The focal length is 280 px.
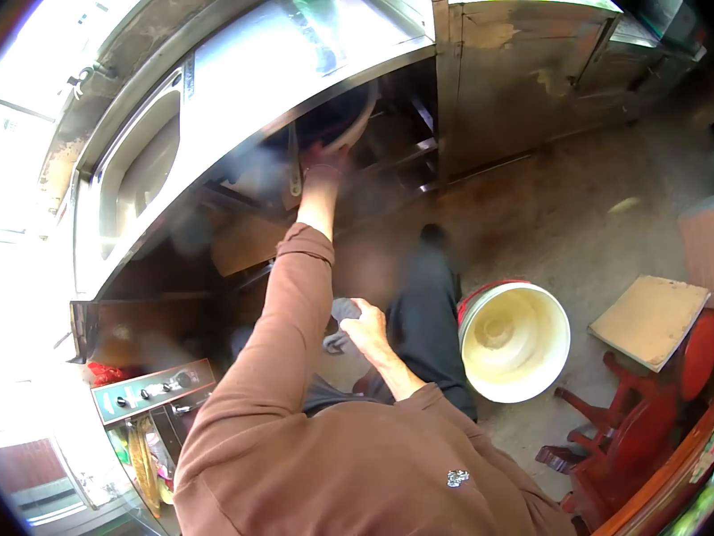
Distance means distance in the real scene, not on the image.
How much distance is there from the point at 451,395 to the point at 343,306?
10.11 inches

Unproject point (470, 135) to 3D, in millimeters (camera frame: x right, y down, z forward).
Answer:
(400, -473, 835)

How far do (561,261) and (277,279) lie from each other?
953mm

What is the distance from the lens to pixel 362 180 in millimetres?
968

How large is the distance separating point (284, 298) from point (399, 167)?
750mm

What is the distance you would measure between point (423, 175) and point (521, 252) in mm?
436

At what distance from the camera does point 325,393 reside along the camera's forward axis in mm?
513

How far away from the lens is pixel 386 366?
43.2cm

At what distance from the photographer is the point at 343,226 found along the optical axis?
1014 mm

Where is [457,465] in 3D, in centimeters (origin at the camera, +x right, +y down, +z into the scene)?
(9.7, 19.2, 20.4)

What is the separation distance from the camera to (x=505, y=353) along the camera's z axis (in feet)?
2.650

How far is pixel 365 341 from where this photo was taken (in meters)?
0.454

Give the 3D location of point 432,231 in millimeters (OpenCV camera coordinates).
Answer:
(261, -127, 927)

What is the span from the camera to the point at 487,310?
86.0 centimetres

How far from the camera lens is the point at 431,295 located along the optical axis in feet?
1.463

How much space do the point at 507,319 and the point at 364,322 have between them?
0.619 m

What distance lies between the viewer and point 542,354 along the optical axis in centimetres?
65.9

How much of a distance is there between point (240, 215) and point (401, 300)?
2.538 feet
